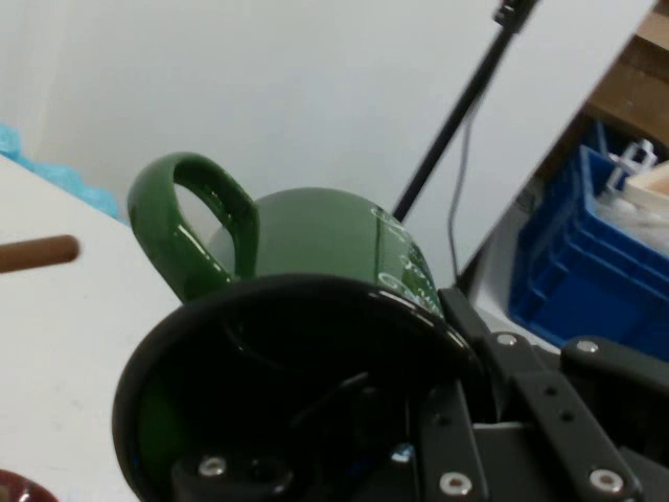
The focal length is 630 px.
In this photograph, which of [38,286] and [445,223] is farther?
[445,223]

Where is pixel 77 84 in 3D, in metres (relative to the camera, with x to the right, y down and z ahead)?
(-0.391, -0.253, 0.970)

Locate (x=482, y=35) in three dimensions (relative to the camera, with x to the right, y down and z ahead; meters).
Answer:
(0.200, -0.292, 0.864)

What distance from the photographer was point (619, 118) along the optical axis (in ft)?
5.427

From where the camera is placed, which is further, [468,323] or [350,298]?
[468,323]

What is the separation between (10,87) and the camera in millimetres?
907

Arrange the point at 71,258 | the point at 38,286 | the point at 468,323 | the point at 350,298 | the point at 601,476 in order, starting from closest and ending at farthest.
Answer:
the point at 601,476 → the point at 350,298 → the point at 468,323 → the point at 71,258 → the point at 38,286

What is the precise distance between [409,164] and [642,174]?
1.395ft

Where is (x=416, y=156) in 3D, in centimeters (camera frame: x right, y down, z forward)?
(12.5, -14.4, 97.0)

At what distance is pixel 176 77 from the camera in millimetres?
946

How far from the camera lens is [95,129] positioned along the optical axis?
1.009 meters

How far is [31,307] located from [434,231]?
635 millimetres

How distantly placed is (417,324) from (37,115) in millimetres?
1008

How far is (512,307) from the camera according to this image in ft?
3.558

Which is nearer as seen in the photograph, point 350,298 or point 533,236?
point 350,298

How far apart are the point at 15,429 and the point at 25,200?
0.886ft

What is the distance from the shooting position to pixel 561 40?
33.00 inches

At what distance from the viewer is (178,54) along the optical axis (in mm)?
926

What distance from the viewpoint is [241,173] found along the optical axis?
1021mm

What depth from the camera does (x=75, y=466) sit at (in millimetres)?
450

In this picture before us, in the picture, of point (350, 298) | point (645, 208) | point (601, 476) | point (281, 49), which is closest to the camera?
point (601, 476)

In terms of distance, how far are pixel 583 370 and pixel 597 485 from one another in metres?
0.056

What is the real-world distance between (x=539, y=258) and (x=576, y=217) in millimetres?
100
